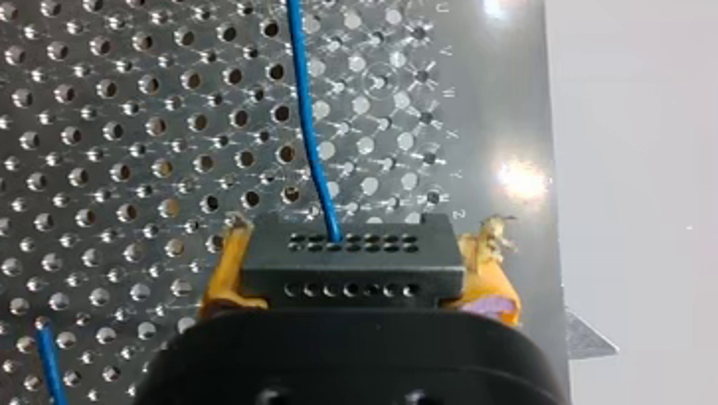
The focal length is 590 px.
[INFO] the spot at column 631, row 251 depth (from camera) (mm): 330
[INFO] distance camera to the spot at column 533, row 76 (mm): 309
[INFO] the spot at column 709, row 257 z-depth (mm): 331
